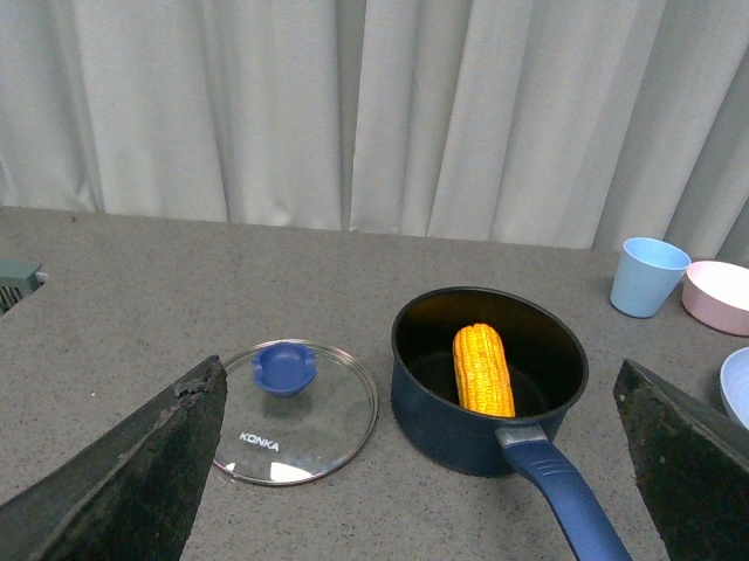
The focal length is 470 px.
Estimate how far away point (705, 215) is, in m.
0.714
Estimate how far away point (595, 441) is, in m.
0.428
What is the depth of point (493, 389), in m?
0.392
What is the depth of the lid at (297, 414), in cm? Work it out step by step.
Actual size ≈ 12.2 cm
Opposite edges: (290, 484), (306, 342)
Apparent size = sqrt((306 - 290)^2 + (484 - 342)^2) = 143 px
Depth = focal length * actual size / apparent size = 470 * 12.2 / 143 = 40.1 cm
